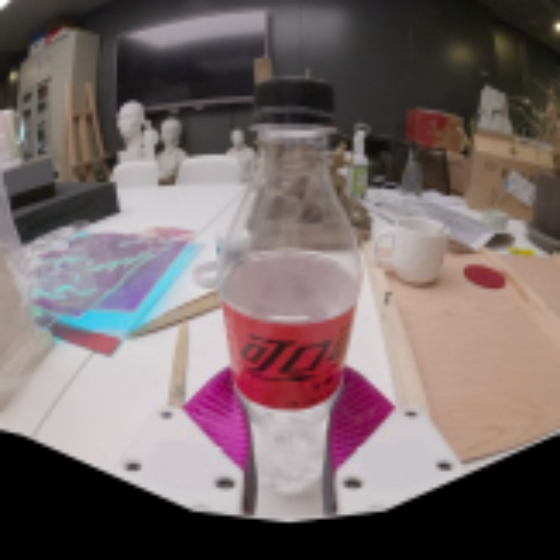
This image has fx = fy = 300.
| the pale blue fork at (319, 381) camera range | Not found. |
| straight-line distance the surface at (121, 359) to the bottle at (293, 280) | 0.300 m. |
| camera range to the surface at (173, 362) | 0.300 m. |
